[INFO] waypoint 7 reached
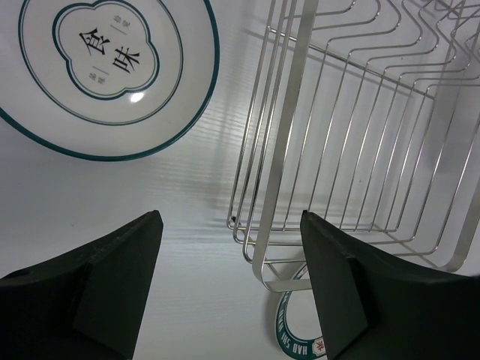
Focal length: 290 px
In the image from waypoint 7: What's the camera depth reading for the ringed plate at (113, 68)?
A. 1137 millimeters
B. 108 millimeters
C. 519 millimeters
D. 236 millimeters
D.
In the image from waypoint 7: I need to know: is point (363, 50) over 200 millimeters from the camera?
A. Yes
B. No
A.
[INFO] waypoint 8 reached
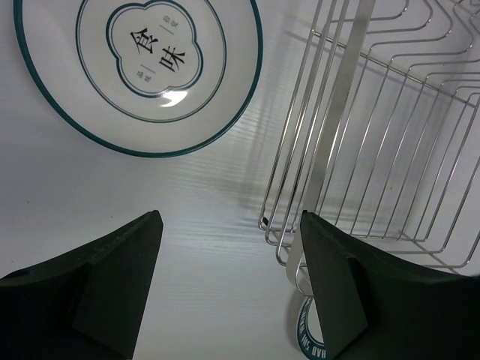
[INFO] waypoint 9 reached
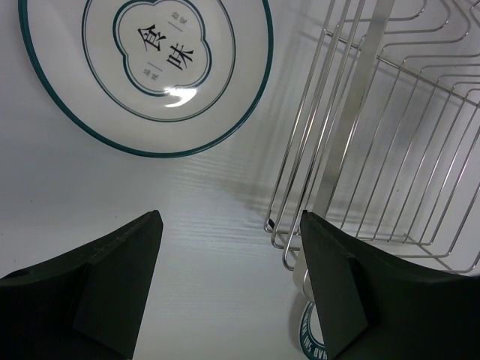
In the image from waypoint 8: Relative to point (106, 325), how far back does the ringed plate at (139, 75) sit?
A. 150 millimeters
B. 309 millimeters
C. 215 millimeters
A.
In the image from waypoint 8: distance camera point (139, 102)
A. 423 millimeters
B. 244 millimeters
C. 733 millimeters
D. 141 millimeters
B.
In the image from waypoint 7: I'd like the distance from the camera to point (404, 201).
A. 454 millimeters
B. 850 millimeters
A.
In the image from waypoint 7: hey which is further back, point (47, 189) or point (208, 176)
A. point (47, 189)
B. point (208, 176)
B.
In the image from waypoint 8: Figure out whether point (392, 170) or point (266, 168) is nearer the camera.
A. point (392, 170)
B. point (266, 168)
B.
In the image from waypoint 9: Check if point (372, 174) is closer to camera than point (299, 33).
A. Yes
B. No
B.
